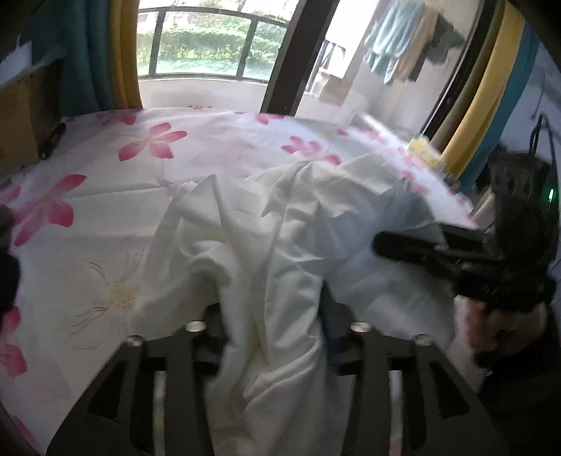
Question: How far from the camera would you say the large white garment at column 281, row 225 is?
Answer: The large white garment at column 281, row 225 appears at a camera distance of 11.1 centimeters.

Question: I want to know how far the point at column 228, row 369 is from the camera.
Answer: The z-distance from the camera to the point at column 228, row 369 is 7.2 centimeters.

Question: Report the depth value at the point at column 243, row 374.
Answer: The range from the camera to the point at column 243, row 374 is 7.7 centimeters.

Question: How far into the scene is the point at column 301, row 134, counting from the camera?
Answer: The point at column 301, row 134 is at a depth of 36.3 centimeters.

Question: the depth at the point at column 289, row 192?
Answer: The camera sees the point at column 289, row 192 at a depth of 12.6 centimeters.

